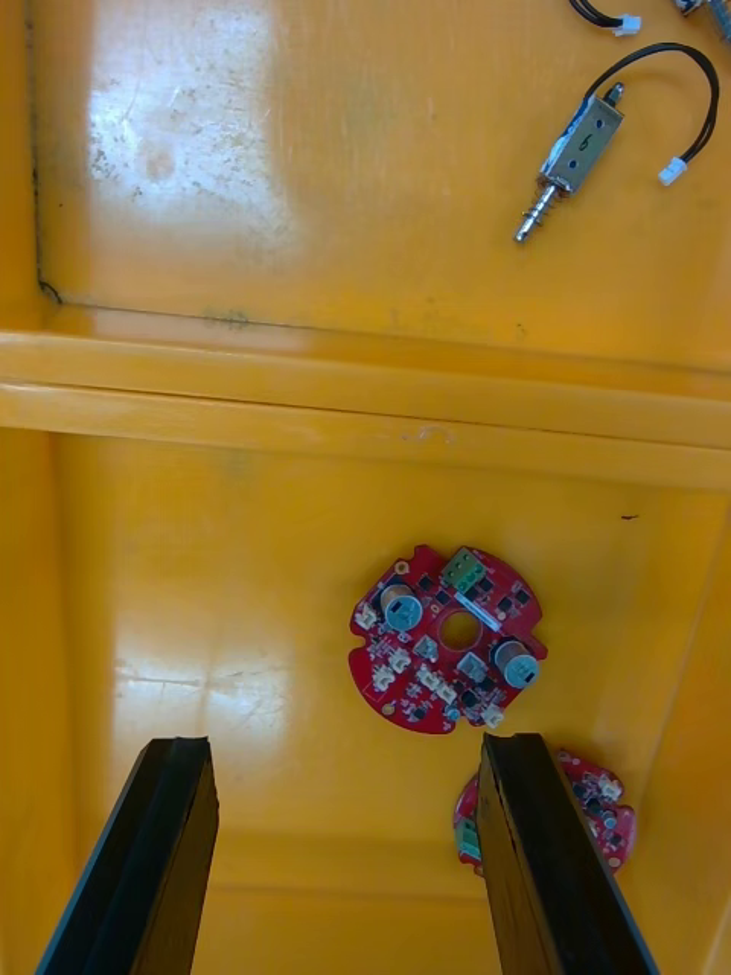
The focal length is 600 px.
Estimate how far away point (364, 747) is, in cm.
30.4
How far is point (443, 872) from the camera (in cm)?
32.9
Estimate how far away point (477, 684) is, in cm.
28.2
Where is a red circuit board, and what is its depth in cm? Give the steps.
Location: (414, 678)
Endpoints: (384, 716), (507, 565)
Size in the image = √((507 - 384)² + (716 - 565)²) = 195 px
Real size ≈ 9.1 cm
Depth = focal length · real size / size in the image = 600 · 9.1 / 195 = 28.0 cm
